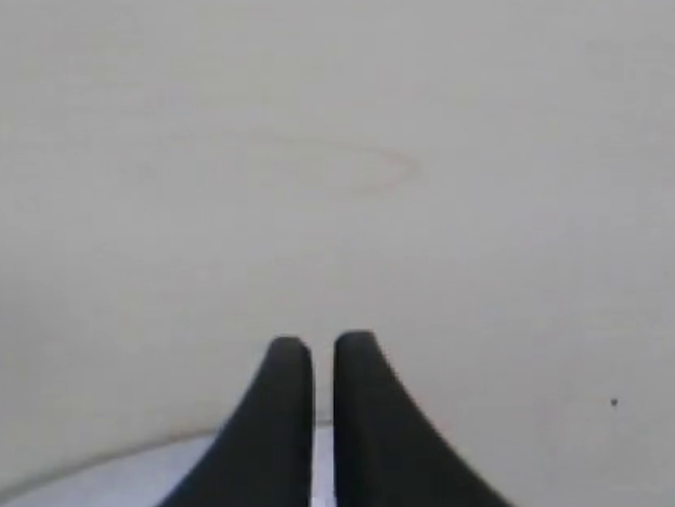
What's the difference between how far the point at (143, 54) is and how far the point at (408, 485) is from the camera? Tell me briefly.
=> Close to 3.8 in.
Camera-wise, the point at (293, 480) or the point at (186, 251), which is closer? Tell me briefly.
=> The closer one is the point at (293, 480).
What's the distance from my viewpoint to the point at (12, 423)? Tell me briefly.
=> I'd estimate 6.9 in.
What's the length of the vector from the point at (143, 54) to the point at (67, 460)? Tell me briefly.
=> ~3.5 in
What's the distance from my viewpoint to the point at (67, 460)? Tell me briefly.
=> Approximately 6.9 in.
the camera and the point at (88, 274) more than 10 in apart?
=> Nope
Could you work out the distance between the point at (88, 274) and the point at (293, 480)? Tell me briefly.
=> About 4.3 in.
